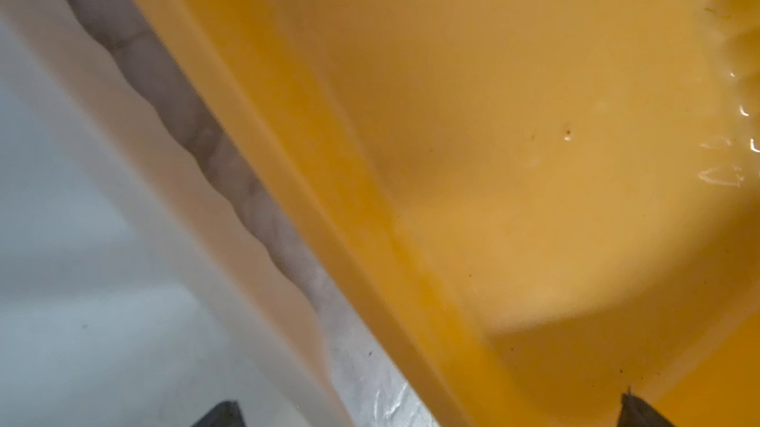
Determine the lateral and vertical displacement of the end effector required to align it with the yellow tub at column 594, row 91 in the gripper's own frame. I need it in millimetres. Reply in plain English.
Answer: 59 mm right and 59 mm up, then it's aligned.
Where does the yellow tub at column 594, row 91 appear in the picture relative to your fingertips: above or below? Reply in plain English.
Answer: The yellow tub at column 594, row 91 appears above the fingertips in the picture.
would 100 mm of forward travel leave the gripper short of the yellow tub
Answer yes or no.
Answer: No.
